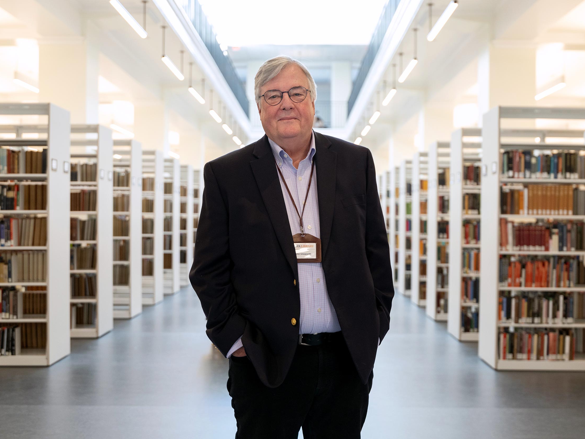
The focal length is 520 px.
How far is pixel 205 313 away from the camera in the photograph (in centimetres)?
165

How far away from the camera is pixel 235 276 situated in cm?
168

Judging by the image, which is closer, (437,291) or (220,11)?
(437,291)

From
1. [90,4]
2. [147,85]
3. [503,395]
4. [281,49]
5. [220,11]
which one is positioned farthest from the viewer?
[281,49]

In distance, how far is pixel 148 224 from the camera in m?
8.77

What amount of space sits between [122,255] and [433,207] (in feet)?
15.2

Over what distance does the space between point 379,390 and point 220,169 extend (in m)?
3.14

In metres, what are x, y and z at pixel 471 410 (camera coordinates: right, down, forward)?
(1.31, 1.39, 3.76)

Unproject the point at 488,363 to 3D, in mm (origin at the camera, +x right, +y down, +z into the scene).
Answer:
(1913, 1405, 5031)

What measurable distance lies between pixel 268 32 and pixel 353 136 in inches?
224

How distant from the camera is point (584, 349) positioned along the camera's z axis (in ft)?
16.7

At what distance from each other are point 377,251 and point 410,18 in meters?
7.03

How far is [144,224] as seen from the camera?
28.8 ft

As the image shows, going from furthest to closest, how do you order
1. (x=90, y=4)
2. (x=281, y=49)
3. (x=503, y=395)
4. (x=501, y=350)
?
(x=281, y=49)
(x=90, y=4)
(x=501, y=350)
(x=503, y=395)

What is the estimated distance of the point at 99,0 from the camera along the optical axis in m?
7.23

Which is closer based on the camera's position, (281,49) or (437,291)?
(437,291)

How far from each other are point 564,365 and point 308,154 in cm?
430

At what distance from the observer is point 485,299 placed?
5.14 meters

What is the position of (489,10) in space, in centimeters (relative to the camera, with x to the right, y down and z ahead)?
(287, -305, 752)

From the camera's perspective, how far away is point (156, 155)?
28.7 ft

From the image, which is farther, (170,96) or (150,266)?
(170,96)

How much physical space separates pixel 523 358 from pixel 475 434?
6.18 feet

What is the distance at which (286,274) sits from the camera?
160 centimetres
